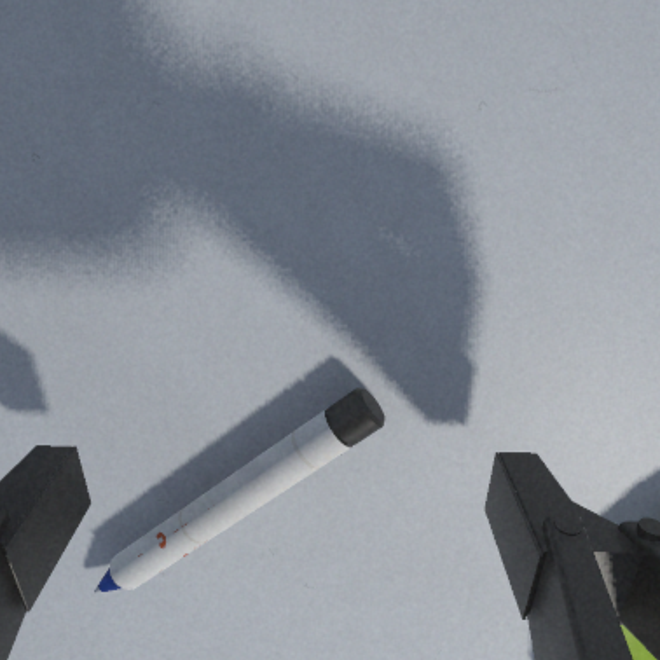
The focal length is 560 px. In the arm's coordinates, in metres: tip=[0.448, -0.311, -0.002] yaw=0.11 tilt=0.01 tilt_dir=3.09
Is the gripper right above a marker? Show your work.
Marker: pixel (247, 489)
Spot straight below the gripper: (289, 460)
Offset right in the image ≈ -0.010 m
Offset up in the image ≈ -0.009 m
Image right, in the arm's axes = (cos(yaw), sin(yaw)) = (cos(0.11), sin(0.11)) = (0.994, 0.110)
Image up, in the arm's axes = (-sin(yaw), cos(yaw)) = (-0.110, 0.994)
Move = offset right * image right + offset up * image up = -0.010 * (0.994, 0.110) + (-0.009) * (-0.110, 0.994) = (-0.009, -0.010) m
Goal = tip + move = (0.448, -0.311) + (-0.009, -0.010) = (0.439, -0.321) m
Distance to move = sqrt((-0.009)^2 + (-0.010)^2) = 0.013 m
Lined up (within 0.02 m)? 0.013 < 0.02, so yes
